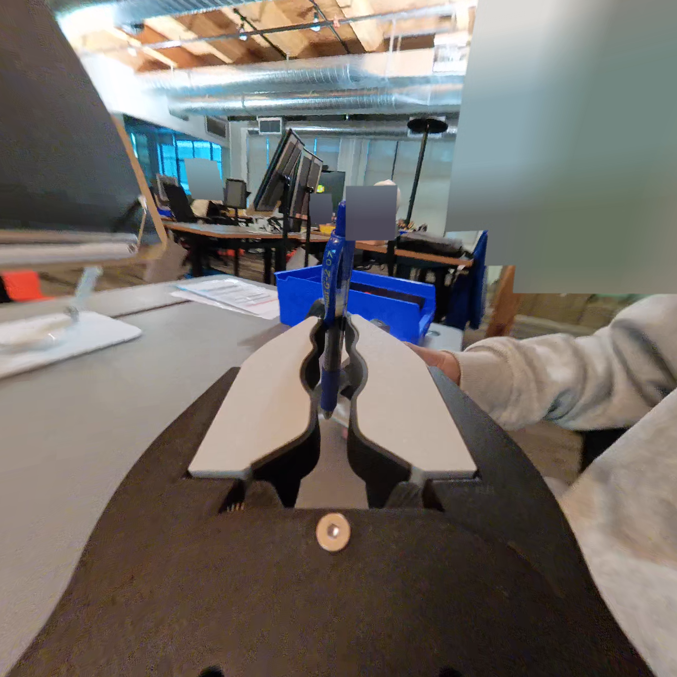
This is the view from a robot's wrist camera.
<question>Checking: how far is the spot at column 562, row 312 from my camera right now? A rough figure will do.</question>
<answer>It's about 388 cm away.</answer>
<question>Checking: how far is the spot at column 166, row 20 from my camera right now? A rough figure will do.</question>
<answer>It's about 397 cm away.</answer>
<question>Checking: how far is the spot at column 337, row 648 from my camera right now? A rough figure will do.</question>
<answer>It's about 4 cm away.</answer>
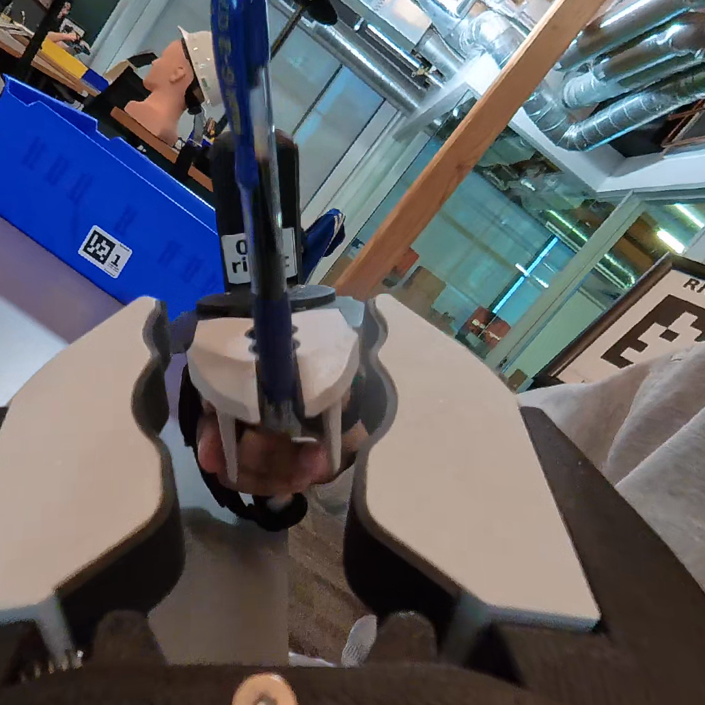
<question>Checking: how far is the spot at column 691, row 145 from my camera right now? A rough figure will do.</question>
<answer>It's about 364 cm away.</answer>
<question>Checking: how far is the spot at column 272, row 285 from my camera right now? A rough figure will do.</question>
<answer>It's about 15 cm away.</answer>
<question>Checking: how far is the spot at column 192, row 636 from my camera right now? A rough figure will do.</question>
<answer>It's about 22 cm away.</answer>
